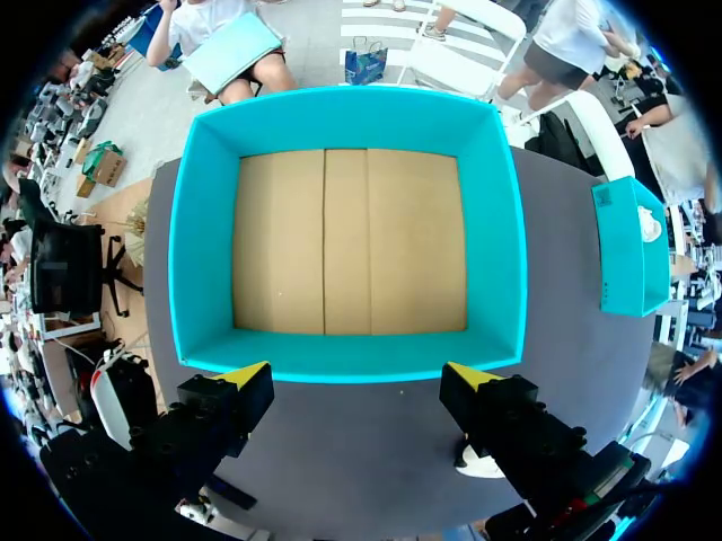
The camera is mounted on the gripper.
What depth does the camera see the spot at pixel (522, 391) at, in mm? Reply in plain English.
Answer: Relative to the camera, the spot at pixel (522, 391) sits at a depth of 60 millimetres.
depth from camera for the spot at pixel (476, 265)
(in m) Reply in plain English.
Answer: The distance between the lens and the spot at pixel (476, 265) is 0.305 metres.
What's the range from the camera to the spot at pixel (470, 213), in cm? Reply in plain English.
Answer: The range from the camera to the spot at pixel (470, 213) is 31.2 centimetres.
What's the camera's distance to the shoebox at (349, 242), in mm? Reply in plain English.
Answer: From the viewpoint of this photo, the shoebox at (349, 242) is 332 millimetres away.
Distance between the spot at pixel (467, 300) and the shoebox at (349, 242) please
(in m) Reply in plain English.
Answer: As the crow flies, the spot at pixel (467, 300) to the shoebox at (349, 242) is 0.197 metres.
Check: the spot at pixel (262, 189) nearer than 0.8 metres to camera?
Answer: yep
